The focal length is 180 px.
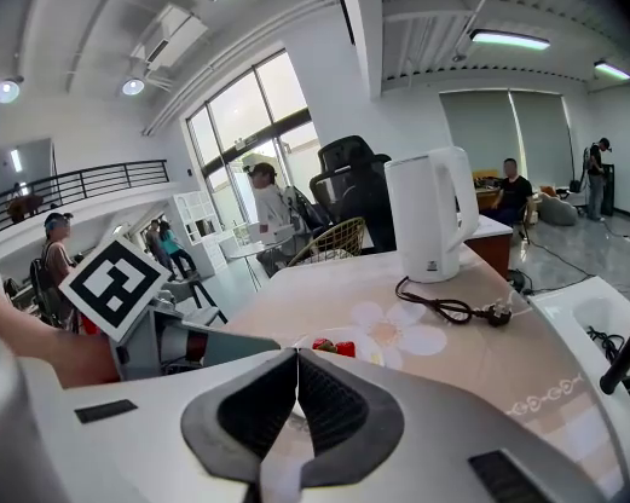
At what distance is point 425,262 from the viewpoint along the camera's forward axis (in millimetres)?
357

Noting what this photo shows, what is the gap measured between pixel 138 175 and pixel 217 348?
20.559ft

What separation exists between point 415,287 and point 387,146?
3524 mm

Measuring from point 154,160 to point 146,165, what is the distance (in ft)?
0.962

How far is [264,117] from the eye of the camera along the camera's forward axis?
364.2 centimetres

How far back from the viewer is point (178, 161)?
411.8 centimetres

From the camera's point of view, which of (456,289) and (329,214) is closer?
(456,289)

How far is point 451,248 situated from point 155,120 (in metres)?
6.868

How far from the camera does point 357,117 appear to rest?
2.987 meters

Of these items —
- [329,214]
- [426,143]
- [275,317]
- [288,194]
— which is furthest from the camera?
[426,143]

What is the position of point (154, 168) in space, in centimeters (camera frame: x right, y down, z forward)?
(-467.4, -253.7, 395.1)

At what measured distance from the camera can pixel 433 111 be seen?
259.9 centimetres

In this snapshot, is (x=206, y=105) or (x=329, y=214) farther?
(x=206, y=105)

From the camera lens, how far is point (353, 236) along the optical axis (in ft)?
3.707

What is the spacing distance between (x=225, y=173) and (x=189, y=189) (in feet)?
3.999

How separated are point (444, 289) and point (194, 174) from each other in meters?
5.630

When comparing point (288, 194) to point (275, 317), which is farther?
point (288, 194)

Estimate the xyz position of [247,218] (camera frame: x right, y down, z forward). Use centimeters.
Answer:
(-174.1, -87.6, 447.5)

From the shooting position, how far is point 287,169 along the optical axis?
13.127 feet

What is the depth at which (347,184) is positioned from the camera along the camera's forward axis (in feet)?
3.536

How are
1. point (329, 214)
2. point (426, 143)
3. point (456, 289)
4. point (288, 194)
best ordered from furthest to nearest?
point (426, 143) > point (288, 194) > point (329, 214) > point (456, 289)

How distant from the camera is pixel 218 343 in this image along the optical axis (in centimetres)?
13.5

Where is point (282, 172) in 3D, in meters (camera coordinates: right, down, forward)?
(-0.728, -1.837, 3.977)
